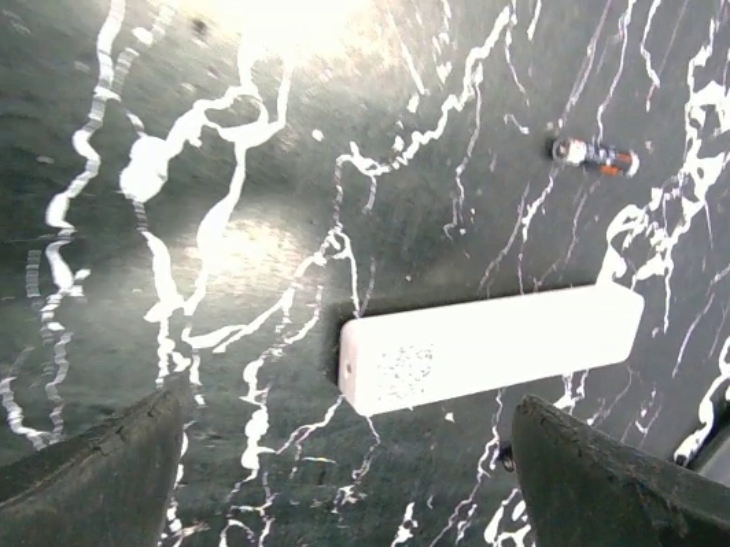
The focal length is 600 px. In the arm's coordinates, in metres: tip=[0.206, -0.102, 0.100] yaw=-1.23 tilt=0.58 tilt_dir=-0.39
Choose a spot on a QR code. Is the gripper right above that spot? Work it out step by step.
QR code: at (406, 362)
Spot straight below the gripper: (255, 289)
Gap right in the picture ≈ 0.053 m
Gap up in the picture ≈ -0.032 m
Picture right, in the arm's axes = (cos(yaw), sin(yaw)) = (cos(-1.23), sin(-1.23)) = (0.334, -0.942)
Picture up, in the arm's axes = (-sin(yaw), cos(yaw)) = (0.942, 0.334)
Move = gap right × picture right + gap up × picture up = 0.053 × (0.334, -0.942) + (-0.032) × (0.942, 0.334) = (-0.012, -0.061) m
Goal = tip + move = (0.206, -0.102) + (-0.012, -0.061) = (0.194, -0.163) m
Distance to move = √((-0.012)² + (-0.061)²) = 0.062 m
Lined up (within 0.02 m)? 0.062 ≥ 0.02, so no
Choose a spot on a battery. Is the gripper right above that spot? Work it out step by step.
Battery: at (597, 156)
Spot straight below the gripper: (255, 289)
Gap right in the picture ≈ 0.145 m
Gap up in the picture ≈ 0.040 m
Picture right, in the arm's axes = (cos(yaw), sin(yaw)) = (cos(-1.23), sin(-1.23)) = (0.334, -0.942)
Picture up, in the arm's axes = (-sin(yaw), cos(yaw)) = (0.942, 0.334)
Move = gap right × picture right + gap up × picture up = 0.145 × (0.334, -0.942) + 0.040 × (0.942, 0.334) = (0.086, -0.123) m
Goal = tip + move = (0.206, -0.102) + (0.086, -0.123) = (0.292, -0.225) m
Distance to move = √(0.086² + (-0.123)²) = 0.150 m
Lined up (within 0.02 m)? 0.150 ≥ 0.02, so no
